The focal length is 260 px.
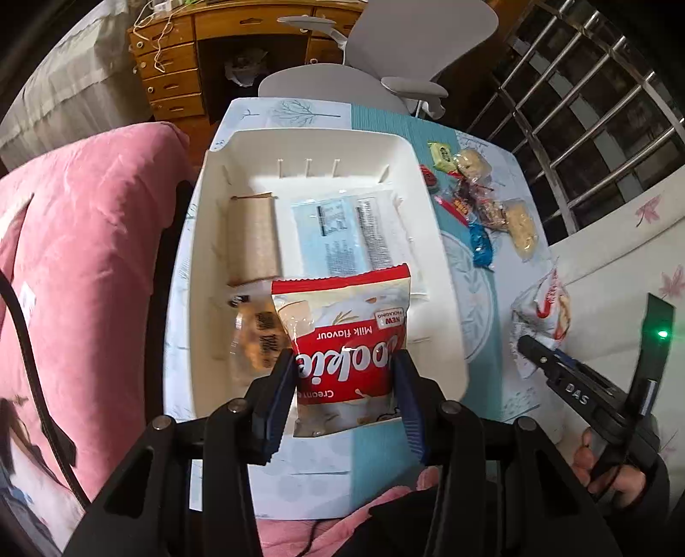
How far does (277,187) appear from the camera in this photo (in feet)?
1.10

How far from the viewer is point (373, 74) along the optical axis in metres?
0.74

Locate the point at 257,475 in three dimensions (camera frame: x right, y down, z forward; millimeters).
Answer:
(-95, 209, 234)

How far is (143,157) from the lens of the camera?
0.45 meters

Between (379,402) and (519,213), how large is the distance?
17.44 inches

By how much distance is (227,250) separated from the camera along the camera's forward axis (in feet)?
0.94

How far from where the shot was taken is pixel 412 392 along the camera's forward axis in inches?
3.40

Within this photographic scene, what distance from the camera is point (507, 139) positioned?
0.56 meters

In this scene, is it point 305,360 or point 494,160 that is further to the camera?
point 494,160

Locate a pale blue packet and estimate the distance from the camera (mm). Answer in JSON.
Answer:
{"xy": [343, 232], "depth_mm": 294}

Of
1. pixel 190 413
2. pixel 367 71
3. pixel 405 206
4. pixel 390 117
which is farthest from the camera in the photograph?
pixel 367 71

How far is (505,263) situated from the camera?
0.38 metres

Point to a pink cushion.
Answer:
[77, 266]

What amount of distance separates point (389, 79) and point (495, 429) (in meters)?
0.62

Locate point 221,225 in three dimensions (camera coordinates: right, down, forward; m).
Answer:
(-0.143, -0.078, 0.289)

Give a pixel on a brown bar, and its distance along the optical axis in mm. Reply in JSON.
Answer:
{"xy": [253, 240], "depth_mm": 295}

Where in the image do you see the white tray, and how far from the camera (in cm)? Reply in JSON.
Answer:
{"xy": [433, 240], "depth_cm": 26.6}

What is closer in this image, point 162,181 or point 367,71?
point 162,181

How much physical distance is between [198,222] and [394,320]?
206 millimetres

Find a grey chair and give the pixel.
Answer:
[385,47]

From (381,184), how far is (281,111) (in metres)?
0.23

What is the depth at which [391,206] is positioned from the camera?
1.027 ft
